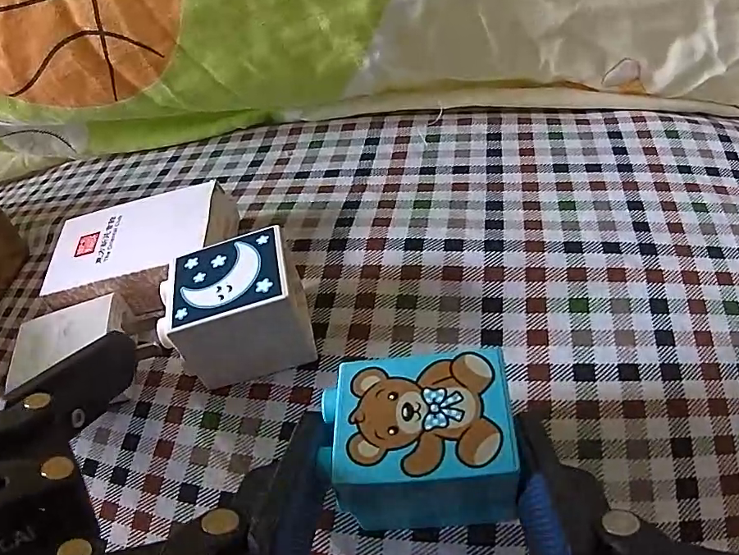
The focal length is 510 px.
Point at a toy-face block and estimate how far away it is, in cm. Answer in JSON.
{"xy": [238, 309], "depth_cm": 12.9}
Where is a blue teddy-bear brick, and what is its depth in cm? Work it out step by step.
Pixel: (425, 450)
Opposite edges: (331, 451), (513, 432)
Size in pixels = sqrt((513 - 331)**2 + (451 - 432)**2) = 183 px
True size ~ 3.7 cm
Depth = focal length * true size / size in pixels = 510 * 3.7 / 183 = 10.3 cm
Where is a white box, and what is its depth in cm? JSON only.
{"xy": [111, 250], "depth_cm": 15.9}
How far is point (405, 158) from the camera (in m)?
0.215
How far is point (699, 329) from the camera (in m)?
0.141
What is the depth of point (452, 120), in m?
0.227
